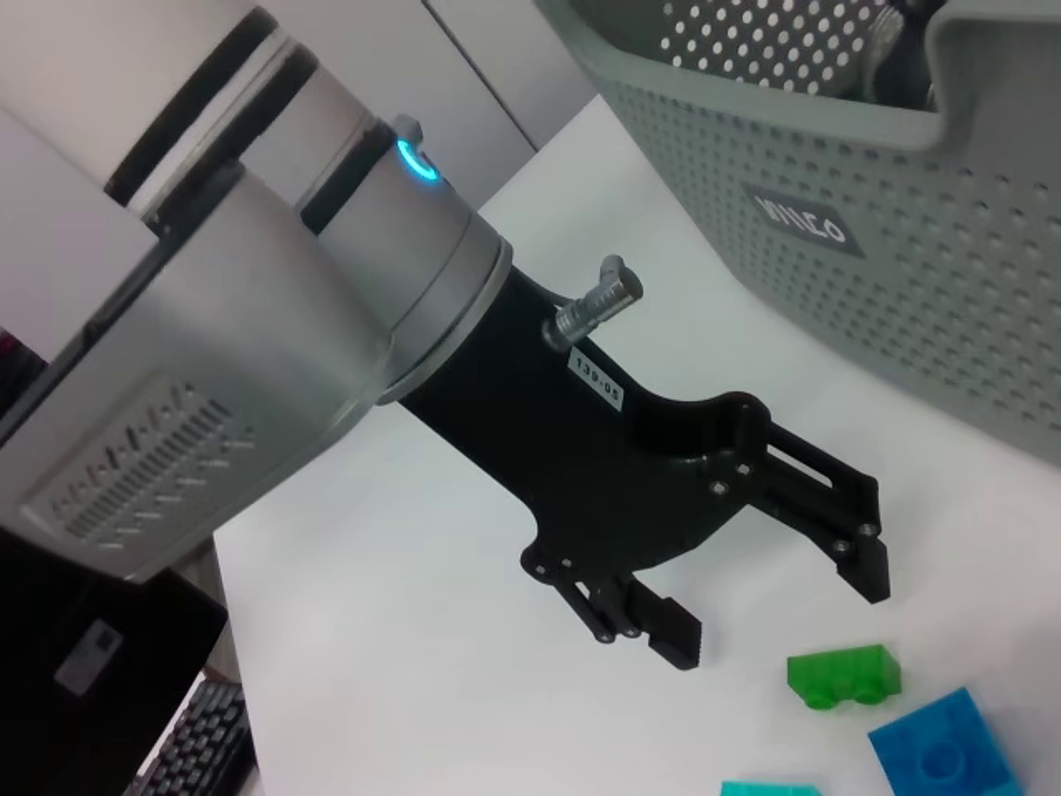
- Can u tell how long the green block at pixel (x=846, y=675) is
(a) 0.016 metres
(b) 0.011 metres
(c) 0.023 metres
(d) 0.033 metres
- d
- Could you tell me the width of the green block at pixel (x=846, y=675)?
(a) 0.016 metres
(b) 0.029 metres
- a
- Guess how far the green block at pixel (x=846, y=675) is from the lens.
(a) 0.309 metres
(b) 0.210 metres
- a
